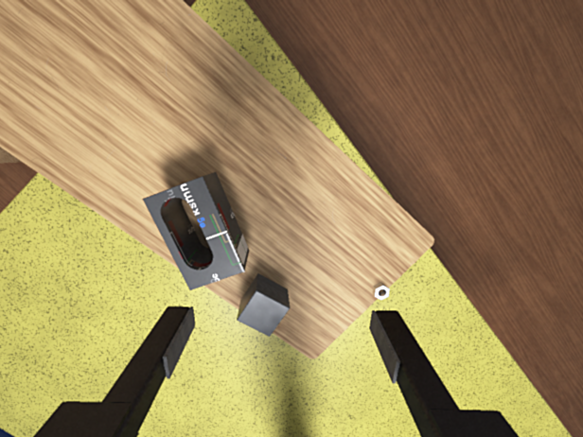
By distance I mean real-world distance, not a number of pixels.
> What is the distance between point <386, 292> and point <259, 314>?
18 centimetres.
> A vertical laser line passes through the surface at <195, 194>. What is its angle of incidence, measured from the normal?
0°.
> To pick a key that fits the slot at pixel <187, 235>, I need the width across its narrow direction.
3 centimetres.
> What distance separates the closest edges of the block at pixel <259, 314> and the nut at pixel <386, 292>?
12 centimetres.
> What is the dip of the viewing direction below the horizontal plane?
75°.
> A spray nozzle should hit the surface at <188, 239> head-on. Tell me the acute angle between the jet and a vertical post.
90°.
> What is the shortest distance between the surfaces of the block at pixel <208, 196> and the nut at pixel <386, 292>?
18 centimetres.
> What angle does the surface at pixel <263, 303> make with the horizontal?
0°.
